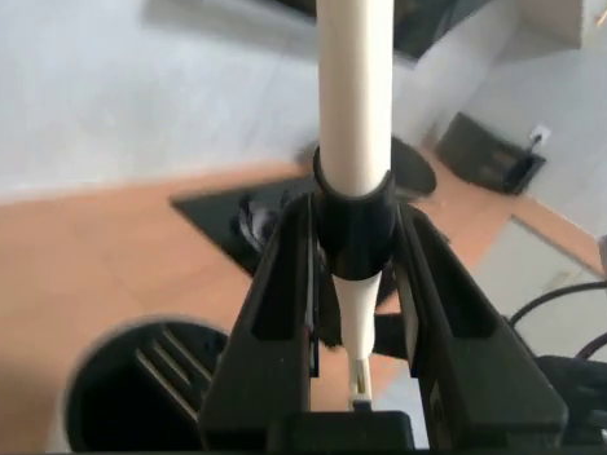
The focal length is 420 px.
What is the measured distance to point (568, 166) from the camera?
1.417 meters

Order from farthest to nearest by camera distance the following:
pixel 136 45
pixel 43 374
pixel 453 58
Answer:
pixel 453 58
pixel 136 45
pixel 43 374

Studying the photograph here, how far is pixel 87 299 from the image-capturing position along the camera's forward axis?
0.502 metres

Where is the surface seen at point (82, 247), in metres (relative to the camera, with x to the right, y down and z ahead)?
(-0.290, 0.026, 0.561)

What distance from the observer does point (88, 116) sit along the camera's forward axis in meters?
0.583

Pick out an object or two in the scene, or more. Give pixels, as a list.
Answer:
- utensil holder (118, 383)
- knife (355, 101)

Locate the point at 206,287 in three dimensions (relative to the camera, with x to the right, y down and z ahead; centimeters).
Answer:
(-13.8, 8.5, 60.2)

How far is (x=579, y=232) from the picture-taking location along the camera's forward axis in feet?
4.572

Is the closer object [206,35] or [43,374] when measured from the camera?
[43,374]

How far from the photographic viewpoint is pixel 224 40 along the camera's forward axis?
2.201 ft

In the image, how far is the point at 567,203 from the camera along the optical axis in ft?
4.728

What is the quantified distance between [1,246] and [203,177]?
389 millimetres

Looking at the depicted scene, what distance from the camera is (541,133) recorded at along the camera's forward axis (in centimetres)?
143.5

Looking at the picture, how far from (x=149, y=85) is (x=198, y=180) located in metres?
0.231

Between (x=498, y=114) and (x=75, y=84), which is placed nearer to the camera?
(x=75, y=84)

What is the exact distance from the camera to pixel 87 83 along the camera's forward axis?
1.807ft

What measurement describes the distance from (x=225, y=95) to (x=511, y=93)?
1176mm

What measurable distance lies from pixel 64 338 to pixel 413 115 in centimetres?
118.9
